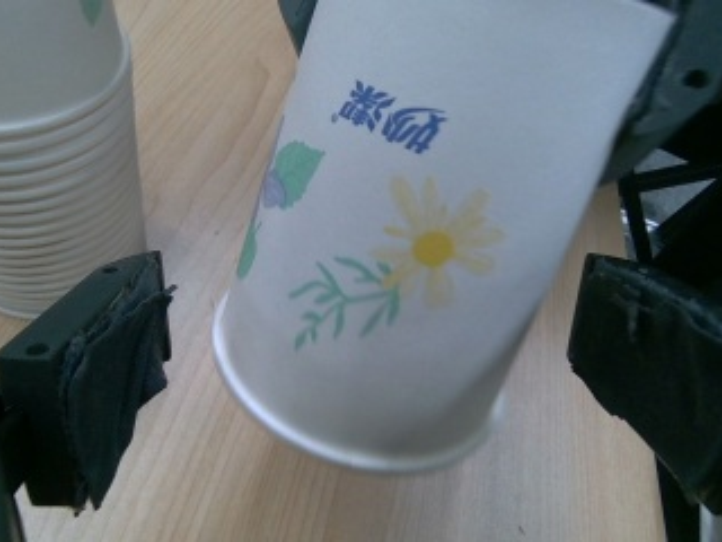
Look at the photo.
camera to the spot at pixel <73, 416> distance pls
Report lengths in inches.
2.6 in.
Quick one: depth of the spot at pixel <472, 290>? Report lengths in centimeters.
8.3 cm.
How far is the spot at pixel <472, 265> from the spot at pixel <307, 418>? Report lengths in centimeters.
4.3 cm.
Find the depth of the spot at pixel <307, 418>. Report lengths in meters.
0.094 m.
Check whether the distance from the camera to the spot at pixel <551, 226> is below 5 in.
Yep.
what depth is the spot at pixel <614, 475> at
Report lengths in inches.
8.6 in.
